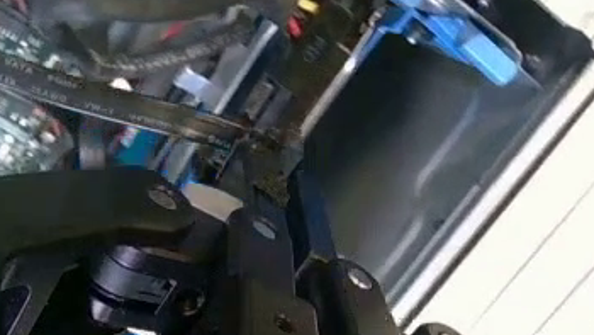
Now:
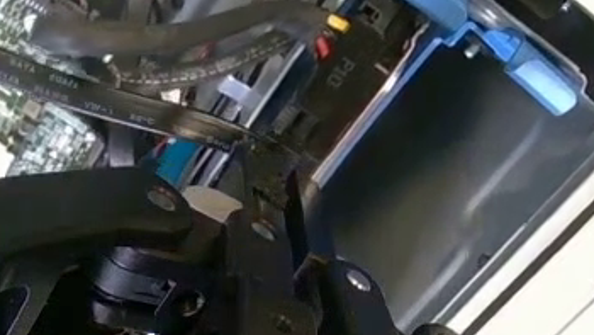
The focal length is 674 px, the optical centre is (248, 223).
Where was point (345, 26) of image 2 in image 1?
[315, 7]
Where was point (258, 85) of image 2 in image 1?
[218, 76]
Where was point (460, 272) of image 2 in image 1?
[418, 239]
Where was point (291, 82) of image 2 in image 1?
[259, 65]
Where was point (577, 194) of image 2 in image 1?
[521, 154]
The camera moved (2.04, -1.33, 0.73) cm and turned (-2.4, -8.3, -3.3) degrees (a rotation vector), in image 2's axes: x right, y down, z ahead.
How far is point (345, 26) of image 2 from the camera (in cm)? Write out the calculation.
In image 1: (315, 7)
Lens distortion: small
Without the rotation = (315, 7) rotated by (2.4, 8.3, 3.3) degrees = (431, -24)
Disparity in x = 431 − 345 = 86 px
Pixels from centre = 431 − 248 = 183 px
Depth = (focal length × move right − pixels from centre × move ahead) / disparity = (674 × 2.04 − 183 × 0.73) / 86 = (1374.96 − 133.59) / 86 = 1241.37 / 86 = 14.4 cm
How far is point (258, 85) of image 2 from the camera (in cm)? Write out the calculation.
In image 1: (218, 76)
Lens distortion: small
Without the rotation = (218, 76) rotated by (2.4, 8.3, 3.3) degrees = (326, 47)
Disparity in x = 326 − 258 = 68 px
Pixels from centre = 326 − 248 = 78 px
Depth = (focal length × move right − pixels from centre × move ahead) / disparity = (674 × 2.04 − 78 × 0.73) / 68 = (1374.96 − 56.94) / 68 = 1318.02 / 68 = 19.4 cm
